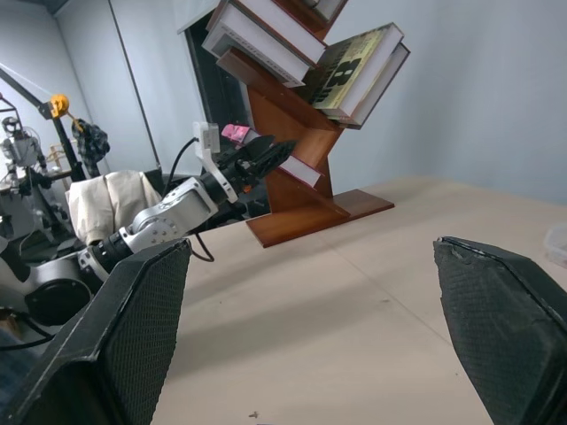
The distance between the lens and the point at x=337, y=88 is 24 inches.
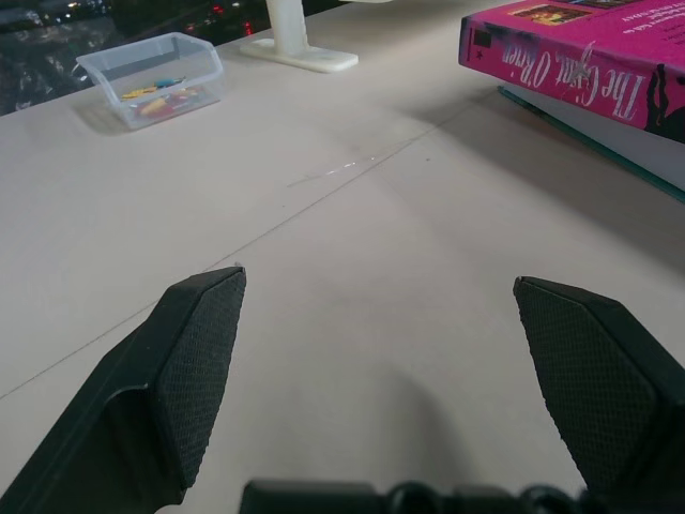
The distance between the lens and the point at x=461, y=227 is 8 inches.
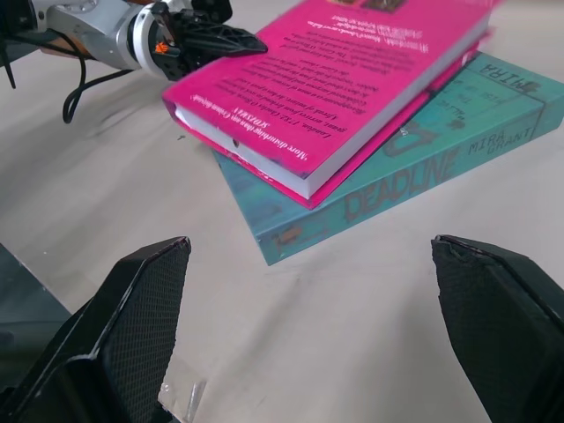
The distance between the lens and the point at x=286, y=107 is 10 inches.
